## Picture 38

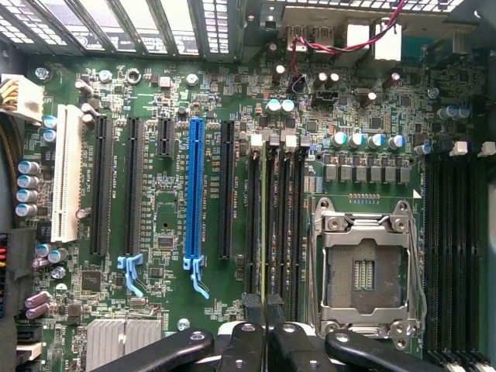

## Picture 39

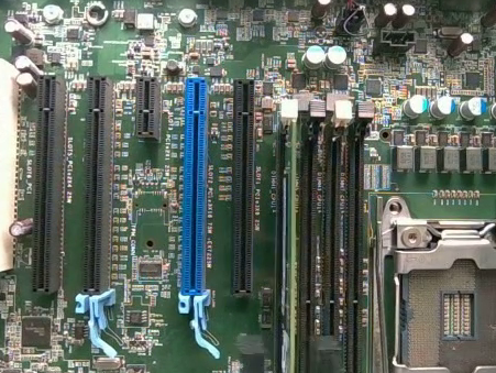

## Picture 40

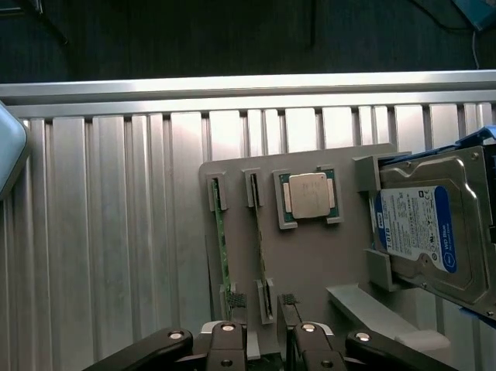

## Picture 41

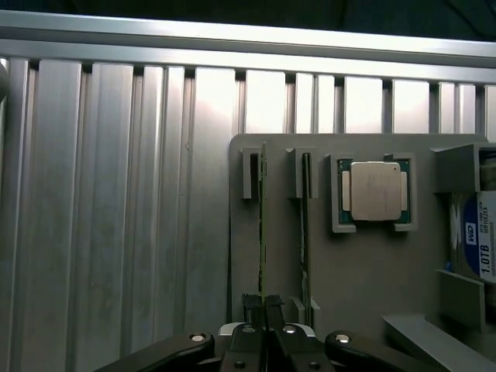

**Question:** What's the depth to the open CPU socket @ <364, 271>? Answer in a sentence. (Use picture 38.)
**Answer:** The camera is separated from the open CPU socket @ <364, 271> by 21 cm.

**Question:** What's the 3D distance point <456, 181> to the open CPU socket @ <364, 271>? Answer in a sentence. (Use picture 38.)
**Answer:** The actual distance between point <456, 181> and the open CPU socket @ <364, 271> is close to 9 cm.

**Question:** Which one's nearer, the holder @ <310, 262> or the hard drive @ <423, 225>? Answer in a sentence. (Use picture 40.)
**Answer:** In the depth comparison of the holder @ <310, 262> and the hard drive @ <423, 225>, the closer one is the hard drive.

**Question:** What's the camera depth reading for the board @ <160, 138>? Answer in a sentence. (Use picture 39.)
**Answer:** Along the camera's viewing axis, the board @ <160, 138> is 19 cm out.

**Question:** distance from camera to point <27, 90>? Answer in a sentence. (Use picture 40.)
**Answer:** Point <27, 90> has a depth from the camera of 31 cm.

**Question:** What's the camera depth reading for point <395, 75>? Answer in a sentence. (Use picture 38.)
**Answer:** Looking through the camera, point <395, 75> is about 20 cm away.

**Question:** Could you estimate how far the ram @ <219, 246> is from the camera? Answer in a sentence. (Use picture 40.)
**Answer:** By my estimate, the ram @ <219, 246> is 28 cm from the camera.

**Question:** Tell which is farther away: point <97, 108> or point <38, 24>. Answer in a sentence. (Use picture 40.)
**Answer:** When point <97, 108> and point <38, 24> are compared by camera distance, the farther is point <38, 24>.

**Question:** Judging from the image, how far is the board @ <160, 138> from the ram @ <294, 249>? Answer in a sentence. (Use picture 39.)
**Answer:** The estimated distance from the ram @ <294, 249> to the board @ <160, 138> is 7 cm.

